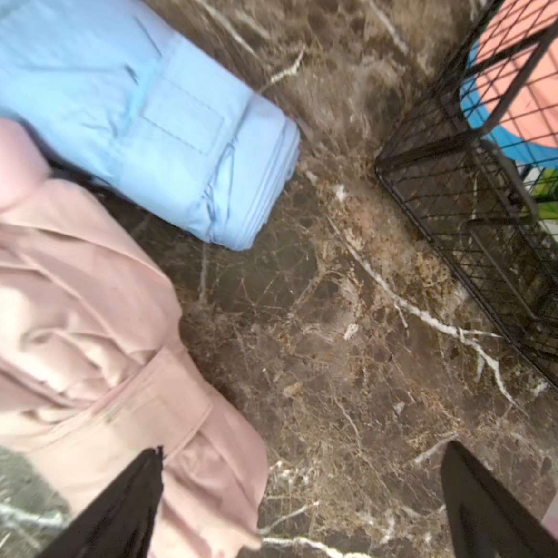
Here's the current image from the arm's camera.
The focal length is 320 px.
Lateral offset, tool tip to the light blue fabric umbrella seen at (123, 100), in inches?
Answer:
About 2.3 inches left, I think.
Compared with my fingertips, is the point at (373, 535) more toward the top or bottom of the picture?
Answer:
The point at (373, 535) is closer to the bottom edge than the fingertips.
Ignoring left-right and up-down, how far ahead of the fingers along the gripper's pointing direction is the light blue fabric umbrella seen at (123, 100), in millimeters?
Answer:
57 millimeters more.
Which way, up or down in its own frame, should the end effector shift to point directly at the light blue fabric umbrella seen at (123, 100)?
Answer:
Move the gripper up.
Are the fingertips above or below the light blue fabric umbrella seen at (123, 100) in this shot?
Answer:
The fingertips appear below the light blue fabric umbrella seen at (123, 100) in the shot.
